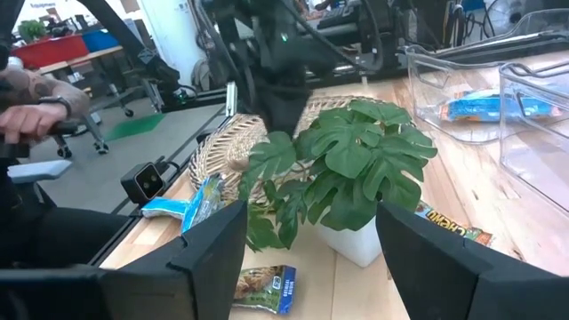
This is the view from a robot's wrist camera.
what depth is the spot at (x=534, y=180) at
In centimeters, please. 30.0 centimeters
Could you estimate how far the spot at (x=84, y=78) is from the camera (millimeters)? 3369 millimeters
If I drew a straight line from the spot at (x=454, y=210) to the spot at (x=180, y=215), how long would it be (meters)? 0.318 meters
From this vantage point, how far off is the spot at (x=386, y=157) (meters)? 0.189 meters
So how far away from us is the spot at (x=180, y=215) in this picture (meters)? 0.368 meters
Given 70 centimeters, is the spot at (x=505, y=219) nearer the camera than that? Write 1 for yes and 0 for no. 1
